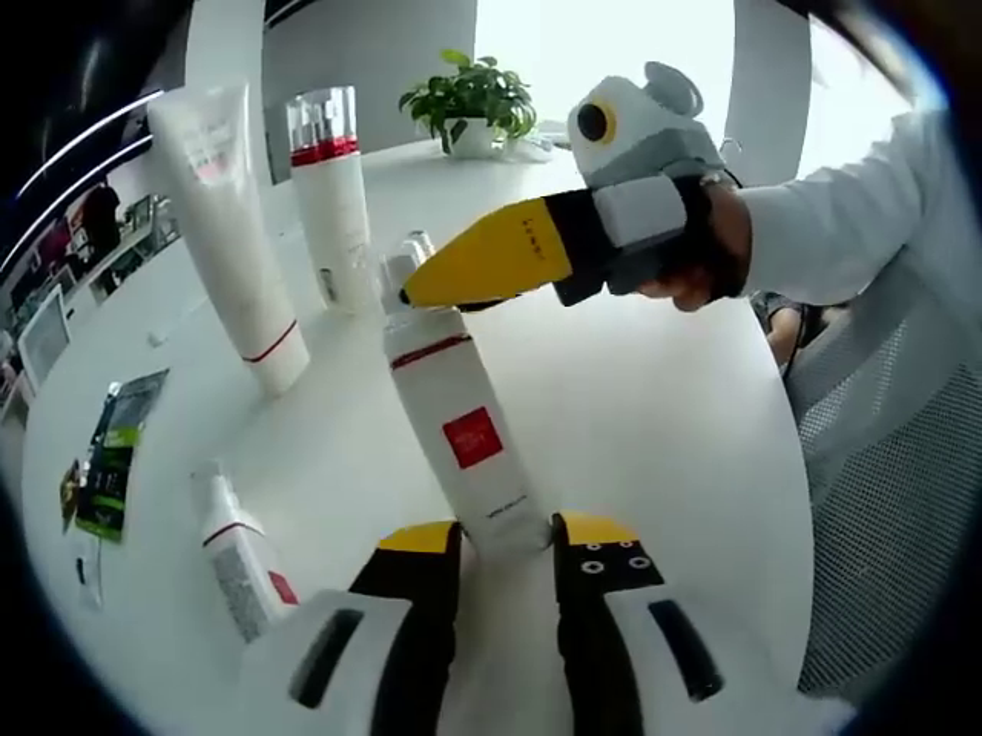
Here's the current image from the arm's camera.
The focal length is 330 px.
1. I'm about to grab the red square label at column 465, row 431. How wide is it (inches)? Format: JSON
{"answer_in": 0.6}
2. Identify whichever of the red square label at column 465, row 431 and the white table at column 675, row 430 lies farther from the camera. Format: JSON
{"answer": "white table"}
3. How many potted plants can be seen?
There is one potted plant.
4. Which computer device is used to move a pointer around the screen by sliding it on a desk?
A mouse
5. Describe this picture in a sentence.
Two yellow-tipped grippers are handling a white bottle with a red square on it, with other white containers, some dark and green packets and a leafy plant nearby.
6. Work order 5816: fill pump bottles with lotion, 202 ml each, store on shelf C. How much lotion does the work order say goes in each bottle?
202 ml
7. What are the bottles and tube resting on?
A white table
